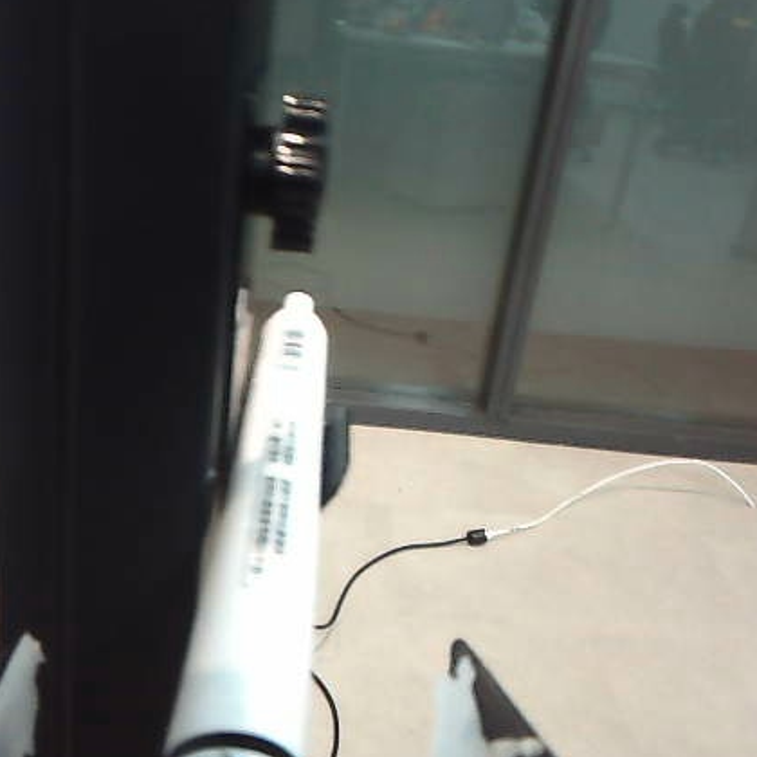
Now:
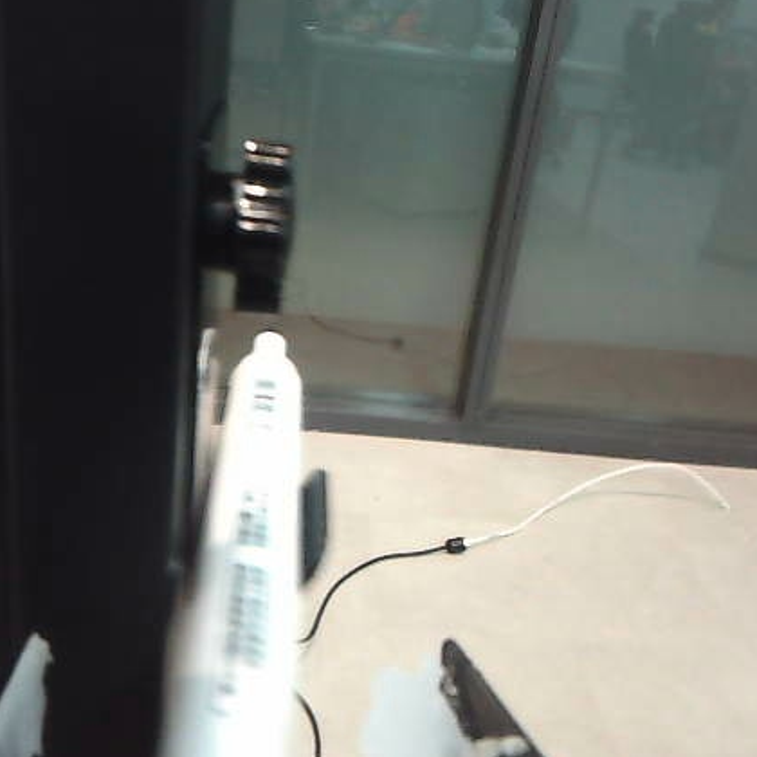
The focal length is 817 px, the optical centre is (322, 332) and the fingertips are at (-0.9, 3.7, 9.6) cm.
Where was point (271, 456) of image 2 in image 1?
[298, 393]
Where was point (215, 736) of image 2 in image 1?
[245, 604]
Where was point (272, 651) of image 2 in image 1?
[295, 545]
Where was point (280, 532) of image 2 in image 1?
[305, 453]
